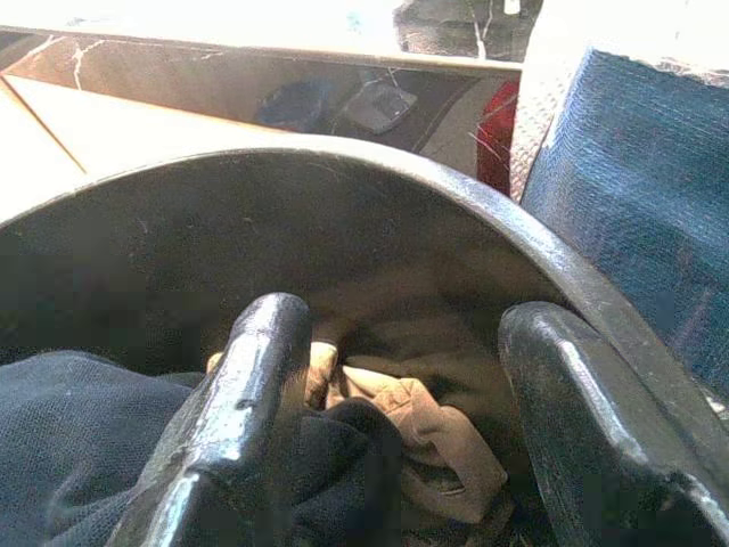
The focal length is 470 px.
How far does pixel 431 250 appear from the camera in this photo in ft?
0.516

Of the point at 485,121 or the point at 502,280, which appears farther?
the point at 485,121

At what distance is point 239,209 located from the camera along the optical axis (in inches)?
7.48

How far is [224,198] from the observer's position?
185 millimetres

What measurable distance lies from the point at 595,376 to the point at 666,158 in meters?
0.154

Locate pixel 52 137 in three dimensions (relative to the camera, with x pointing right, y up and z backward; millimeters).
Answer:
(-676, 289, -986)

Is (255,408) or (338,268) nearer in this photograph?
(255,408)

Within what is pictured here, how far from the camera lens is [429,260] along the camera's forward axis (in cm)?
16.2

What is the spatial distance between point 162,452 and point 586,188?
0.227 meters

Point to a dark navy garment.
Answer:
[67,433]

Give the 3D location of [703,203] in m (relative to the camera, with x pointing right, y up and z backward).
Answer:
(0.132, 0.027, -0.182)

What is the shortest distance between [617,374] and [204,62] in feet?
1.838

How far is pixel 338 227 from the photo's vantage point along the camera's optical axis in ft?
0.597

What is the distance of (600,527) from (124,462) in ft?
0.375

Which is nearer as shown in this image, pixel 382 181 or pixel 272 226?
pixel 382 181

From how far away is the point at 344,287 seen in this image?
20.7cm

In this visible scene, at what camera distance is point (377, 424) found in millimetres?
178

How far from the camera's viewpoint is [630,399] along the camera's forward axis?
0.211 feet
